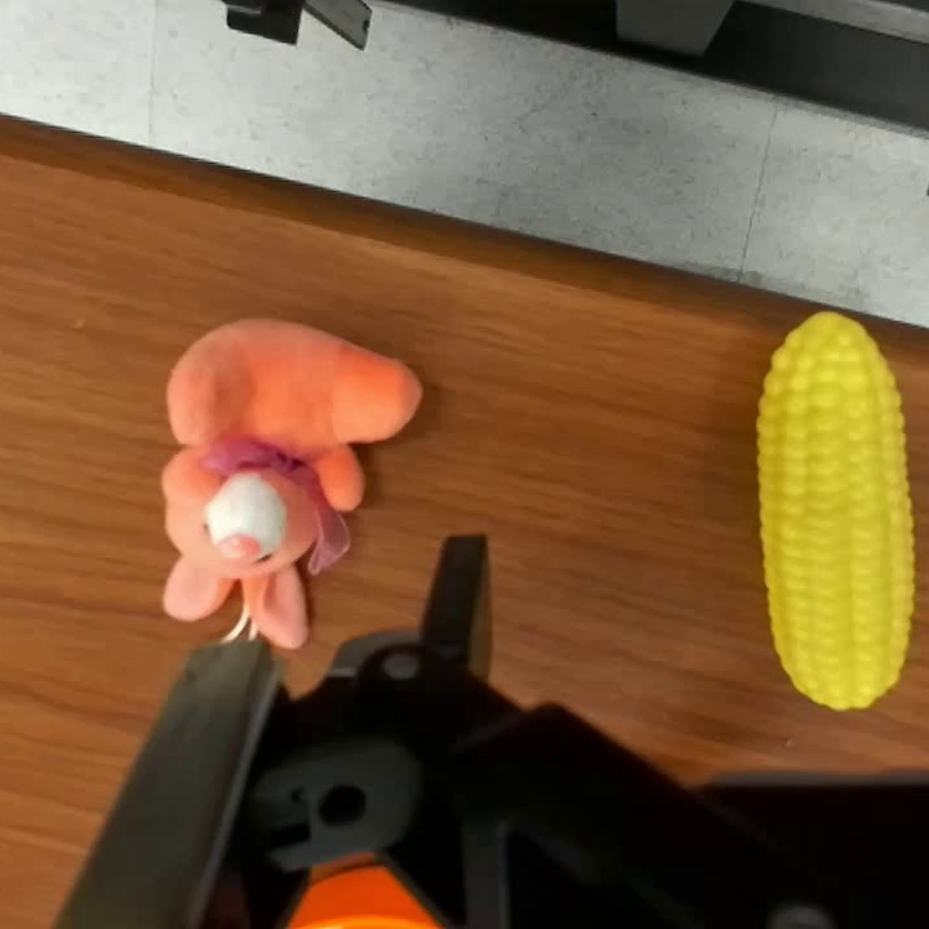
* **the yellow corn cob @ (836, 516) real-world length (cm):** 8.9
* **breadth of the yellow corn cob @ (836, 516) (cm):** 3.2
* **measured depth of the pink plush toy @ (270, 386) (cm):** 21.2
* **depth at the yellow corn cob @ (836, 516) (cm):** 20.0
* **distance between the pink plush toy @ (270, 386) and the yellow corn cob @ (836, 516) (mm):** 127
